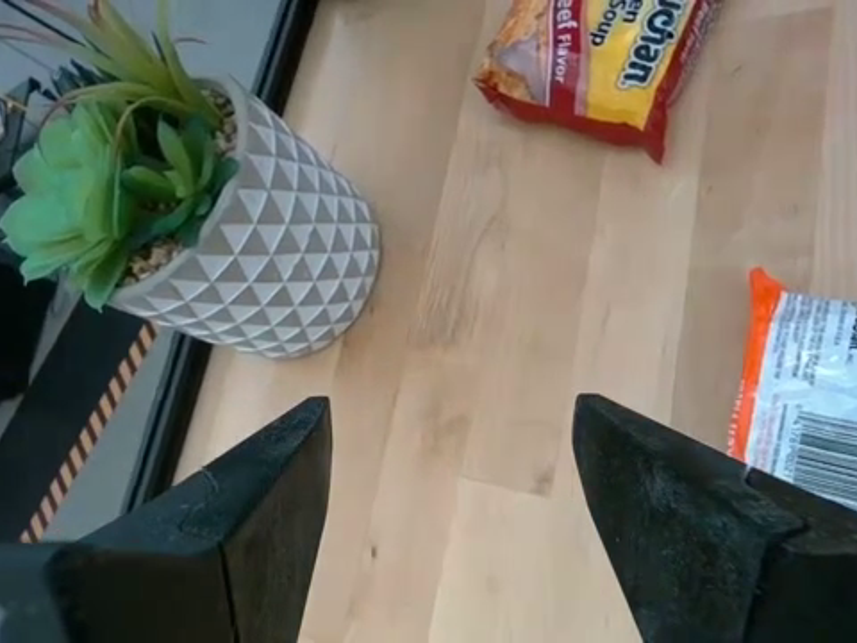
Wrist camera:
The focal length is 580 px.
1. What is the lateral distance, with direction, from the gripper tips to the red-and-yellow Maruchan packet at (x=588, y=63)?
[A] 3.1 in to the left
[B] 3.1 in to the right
[B]
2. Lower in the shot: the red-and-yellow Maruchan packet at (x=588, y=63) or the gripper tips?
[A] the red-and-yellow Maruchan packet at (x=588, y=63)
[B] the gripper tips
[B]
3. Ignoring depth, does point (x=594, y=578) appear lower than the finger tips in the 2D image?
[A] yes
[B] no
[A]
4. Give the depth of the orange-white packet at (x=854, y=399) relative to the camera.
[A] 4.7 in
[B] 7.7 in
[B]
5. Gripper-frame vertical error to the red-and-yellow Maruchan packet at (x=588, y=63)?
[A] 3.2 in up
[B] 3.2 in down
[A]
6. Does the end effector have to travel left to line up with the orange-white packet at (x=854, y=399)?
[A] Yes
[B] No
[B]
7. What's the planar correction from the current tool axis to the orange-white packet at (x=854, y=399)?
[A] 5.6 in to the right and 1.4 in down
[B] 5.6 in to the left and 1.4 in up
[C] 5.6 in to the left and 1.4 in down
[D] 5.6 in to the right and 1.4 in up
[A]
